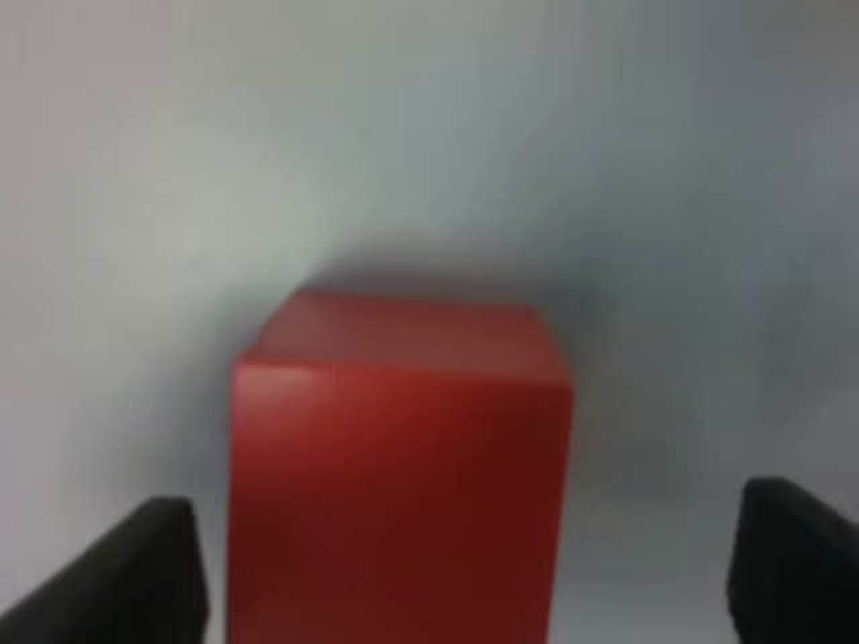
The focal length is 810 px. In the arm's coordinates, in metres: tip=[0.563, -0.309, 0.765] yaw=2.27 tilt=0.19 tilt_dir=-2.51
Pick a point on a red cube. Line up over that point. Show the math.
Red cube: at (404, 404)
Spot straight below the gripper: (458, 534)
Gap right in the picture ≈ -0.007 m
Gap up in the picture ≈ 0.026 m
Picture right, in the arm's axes = (cos(yaw), sin(yaw)) = (cos(2.27), sin(2.27)) = (-0.644, 0.765)
Picture up, in the arm's axes = (-sin(yaw), cos(yaw)) = (-0.765, -0.644)
Move = gap right × picture right + gap up × picture up = -0.007 × (-0.644, 0.765) + 0.026 × (-0.765, -0.644) = (-0.015, -0.022) m
Target = tip + move = (0.563, -0.309) + (-0.015, -0.022) = (0.548, -0.331) m
Length of the move = √((-0.015)² + (-0.022)²) = 0.027 m
Already lined up (within 0.02 m)? 0.027 ≥ 0.02, so no
